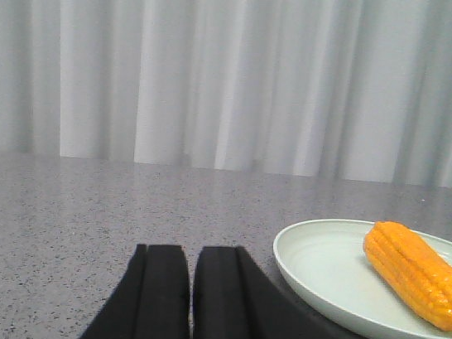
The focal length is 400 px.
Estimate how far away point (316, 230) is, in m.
0.416
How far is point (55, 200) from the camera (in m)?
0.508
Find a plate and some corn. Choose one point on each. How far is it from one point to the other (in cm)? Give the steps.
Plate: pixel (324, 265), depth ≈ 37.3 cm
Corn: pixel (406, 263), depth ≈ 32.0 cm
Offset across the image ≈ 4.9 cm
Depth offset = 37.3 − 32.0 = 5.3 cm
Total distance = √(offset across the image² + depth offset²) = √(4.9² + 5.3²) = 7.2 cm
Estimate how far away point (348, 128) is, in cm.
72.8
